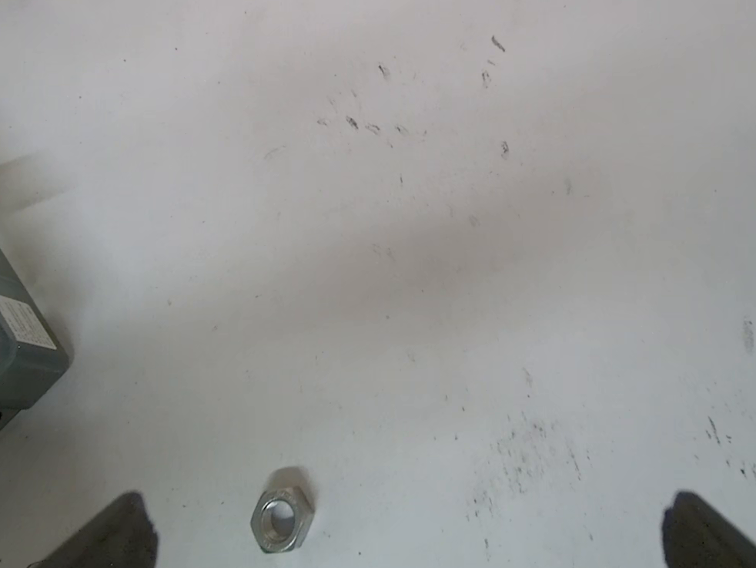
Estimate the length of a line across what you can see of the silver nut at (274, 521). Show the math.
True size ≈ 2.8 cm
Opposite edges: (252, 525), (313, 514)
Size in pixels = √((313 − 252)² + (525 − 514)²) = 62 px
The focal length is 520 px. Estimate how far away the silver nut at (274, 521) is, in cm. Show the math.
Distance = focal length × true size / size in pixels = 520 × 2.8 / 62 = 23.5 cm
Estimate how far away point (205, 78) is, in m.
0.347
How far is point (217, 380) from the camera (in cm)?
27.1
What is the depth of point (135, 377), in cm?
28.0
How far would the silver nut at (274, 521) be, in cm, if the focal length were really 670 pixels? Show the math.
Distance = focal length × true size / size in pixels = 670 × 2.8 / 62 = 30.3 cm
